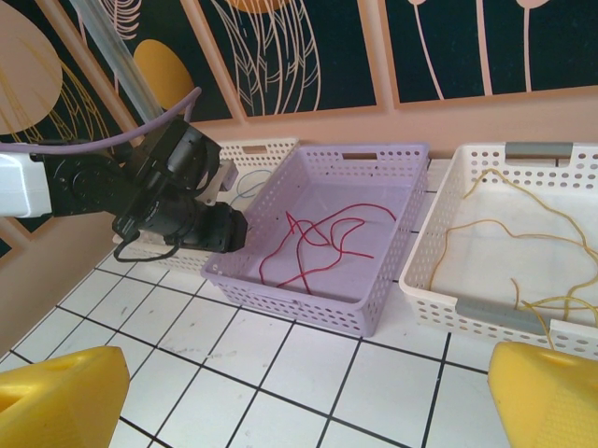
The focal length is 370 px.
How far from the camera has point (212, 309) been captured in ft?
1.92

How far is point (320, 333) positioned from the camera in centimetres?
49.0

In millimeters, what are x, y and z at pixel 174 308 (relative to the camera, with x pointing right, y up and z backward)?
(-207, -134, -613)

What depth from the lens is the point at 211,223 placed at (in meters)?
0.47

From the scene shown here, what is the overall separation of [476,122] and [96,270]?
79.0cm

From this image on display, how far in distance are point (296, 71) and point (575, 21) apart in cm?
43.2

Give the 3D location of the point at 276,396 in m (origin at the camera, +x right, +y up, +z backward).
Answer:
(-0.027, -0.204, -0.445)

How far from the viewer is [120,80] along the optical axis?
87.4cm

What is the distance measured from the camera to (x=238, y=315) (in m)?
0.56

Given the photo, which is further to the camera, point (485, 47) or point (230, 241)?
point (485, 47)

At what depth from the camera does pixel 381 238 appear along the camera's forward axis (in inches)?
22.83

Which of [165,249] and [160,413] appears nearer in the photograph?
[160,413]

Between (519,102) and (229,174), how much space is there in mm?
465

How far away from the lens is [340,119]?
0.74m

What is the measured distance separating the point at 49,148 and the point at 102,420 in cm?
30.4

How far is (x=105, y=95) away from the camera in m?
0.85

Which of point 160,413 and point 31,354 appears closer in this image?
point 160,413
